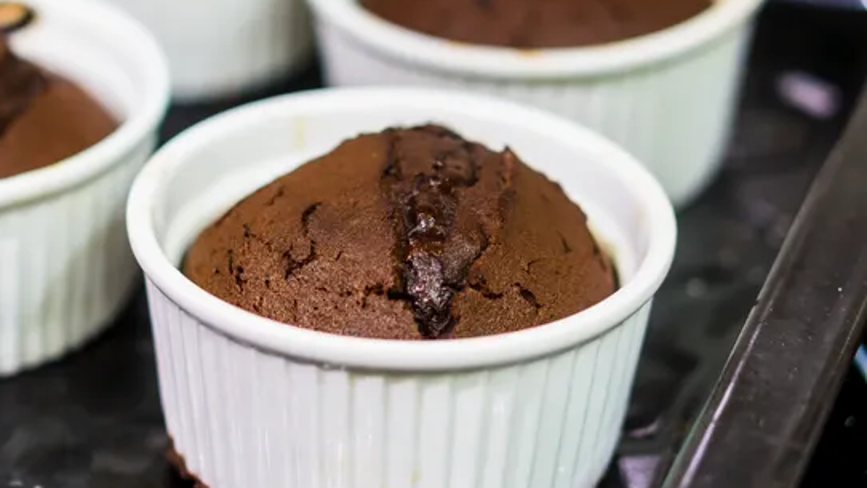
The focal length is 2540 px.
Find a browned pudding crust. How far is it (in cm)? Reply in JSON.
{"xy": [405, 244], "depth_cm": 41.7}
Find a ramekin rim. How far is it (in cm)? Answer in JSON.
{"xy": [400, 351], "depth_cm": 39.1}
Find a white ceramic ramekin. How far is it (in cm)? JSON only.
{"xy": [567, 82], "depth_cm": 48.0}
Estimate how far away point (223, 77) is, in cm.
53.9
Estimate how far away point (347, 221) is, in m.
0.422
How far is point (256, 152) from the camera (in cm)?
46.0
